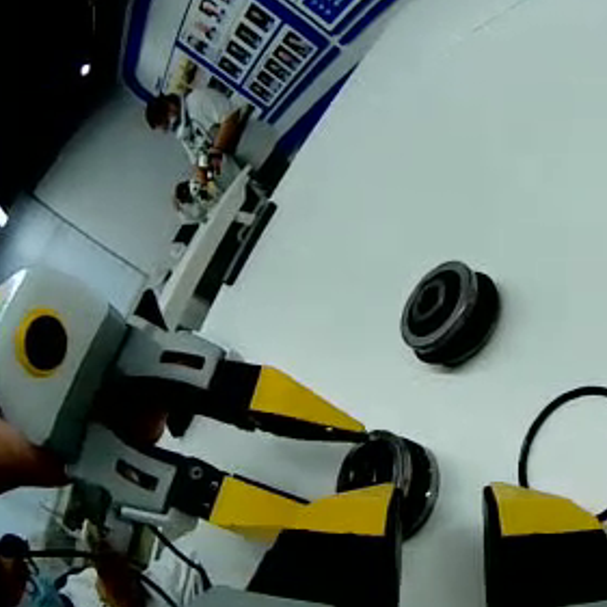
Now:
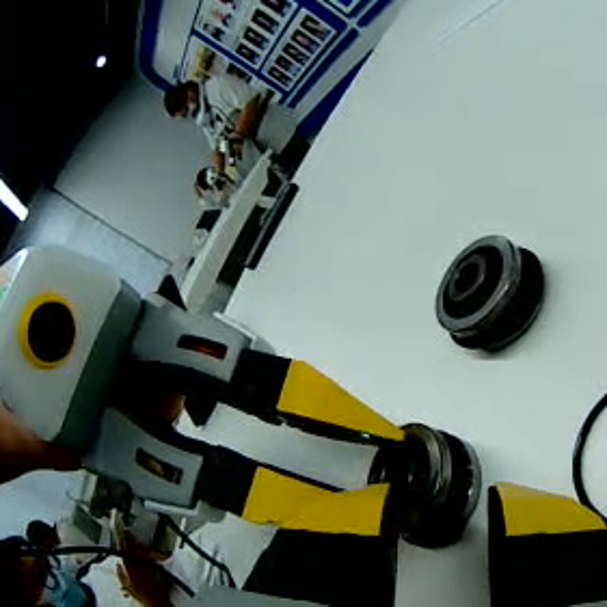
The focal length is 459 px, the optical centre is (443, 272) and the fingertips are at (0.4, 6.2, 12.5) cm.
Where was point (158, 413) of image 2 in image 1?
[141, 432]
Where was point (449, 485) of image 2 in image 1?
[409, 488]
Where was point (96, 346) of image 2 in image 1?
[85, 360]
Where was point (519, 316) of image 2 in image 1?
[475, 335]
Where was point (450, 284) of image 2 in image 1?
[413, 305]
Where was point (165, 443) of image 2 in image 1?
[143, 455]
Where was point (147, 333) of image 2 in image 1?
[132, 352]
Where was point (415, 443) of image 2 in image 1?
[382, 448]
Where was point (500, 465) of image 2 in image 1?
[456, 469]
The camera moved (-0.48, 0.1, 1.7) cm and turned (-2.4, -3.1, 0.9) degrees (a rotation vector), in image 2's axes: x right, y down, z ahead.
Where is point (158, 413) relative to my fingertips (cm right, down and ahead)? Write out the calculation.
In image 1: (141, 432)
Lens distortion: too large to triangulate
Depth by eye ~ 17.7 cm
Right of the camera ~ -13.3 cm
Down from the camera ~ 6.6 cm
Offset = (right, down, depth) - fingertips = (-13.3, 6.6, 17.7) - (0.4, 6.2, 12.5) = (-13.7, 0.4, 5.2) cm
Between the fingers? no
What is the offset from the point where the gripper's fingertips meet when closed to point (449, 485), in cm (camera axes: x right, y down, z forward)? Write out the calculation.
In image 1: (409, 488)
Lens distortion: too large to triangulate
Depth by eye ~ 13.1 cm
Right of the camera ~ 0.2 cm
Down from the camera ~ 6.6 cm
Offset = (right, down, depth) - fingertips = (0.2, 6.6, 13.1) - (0.4, 6.2, 12.5) = (-0.2, 0.4, 0.6) cm
Between the fingers? maybe
